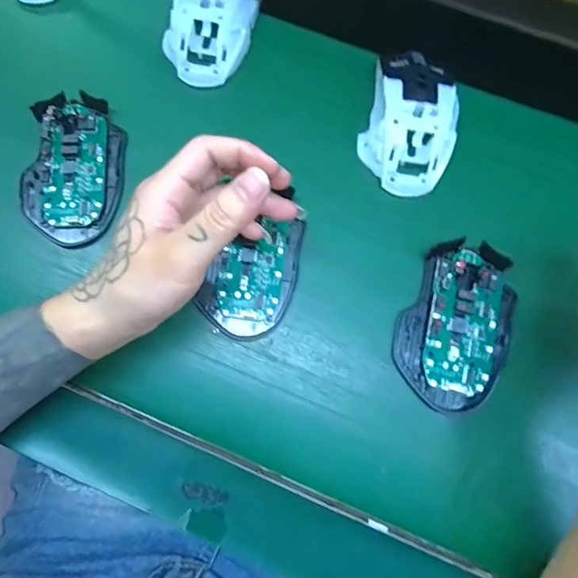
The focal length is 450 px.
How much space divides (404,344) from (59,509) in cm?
35.0

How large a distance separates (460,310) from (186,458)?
216 mm

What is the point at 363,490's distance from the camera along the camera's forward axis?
33.9 cm

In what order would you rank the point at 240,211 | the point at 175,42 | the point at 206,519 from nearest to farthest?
1. the point at 240,211
2. the point at 206,519
3. the point at 175,42

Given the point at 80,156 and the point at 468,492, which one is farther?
the point at 468,492

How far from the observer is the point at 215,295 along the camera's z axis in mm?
315

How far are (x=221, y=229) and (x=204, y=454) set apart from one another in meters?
0.17

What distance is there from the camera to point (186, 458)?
1.007 feet

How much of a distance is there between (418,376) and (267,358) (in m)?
0.10

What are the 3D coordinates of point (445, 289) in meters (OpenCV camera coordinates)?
(0.106, -0.001, 0.333)

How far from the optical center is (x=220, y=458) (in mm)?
308

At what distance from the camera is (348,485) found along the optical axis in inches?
13.19

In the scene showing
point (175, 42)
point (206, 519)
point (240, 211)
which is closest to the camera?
point (240, 211)

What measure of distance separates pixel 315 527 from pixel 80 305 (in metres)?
0.21

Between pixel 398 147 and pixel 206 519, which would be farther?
pixel 398 147

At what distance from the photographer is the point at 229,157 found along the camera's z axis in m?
0.25

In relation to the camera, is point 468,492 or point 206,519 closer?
point 206,519

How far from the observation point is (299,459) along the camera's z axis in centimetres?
33.1

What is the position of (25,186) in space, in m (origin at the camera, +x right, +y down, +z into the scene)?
(-0.202, -0.078, 0.319)

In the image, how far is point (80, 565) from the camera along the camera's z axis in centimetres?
39.2

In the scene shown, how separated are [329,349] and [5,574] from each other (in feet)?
1.26

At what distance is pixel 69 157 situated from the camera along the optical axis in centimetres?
32.0

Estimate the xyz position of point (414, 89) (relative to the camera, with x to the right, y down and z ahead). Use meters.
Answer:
(0.086, -0.143, 0.334)
